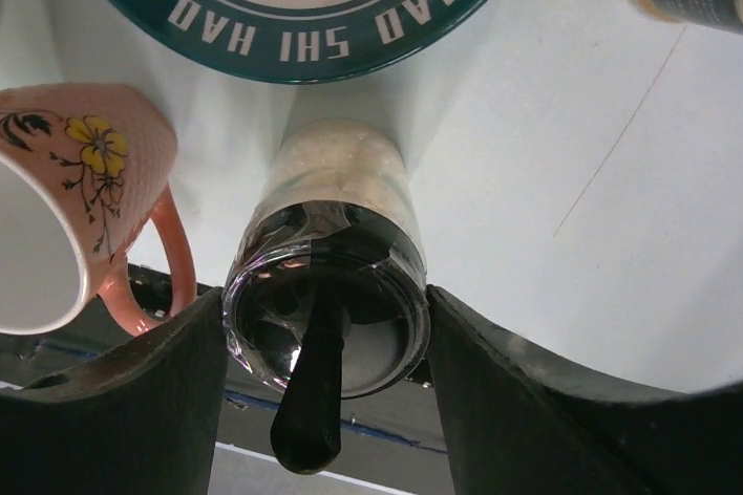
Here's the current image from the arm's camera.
The pink mug seen at x=24, y=170 sits 13.0 cm from the camera.
In this image, the small jar seen at x=723, y=15 sits on the gripper's right.
The fingertips would draw even with the small jar seen at x=723, y=15 after a forward move of 4.4 cm.
To be in line with the pink mug seen at x=24, y=170, the fingertips should slide 8.8 cm to the left.
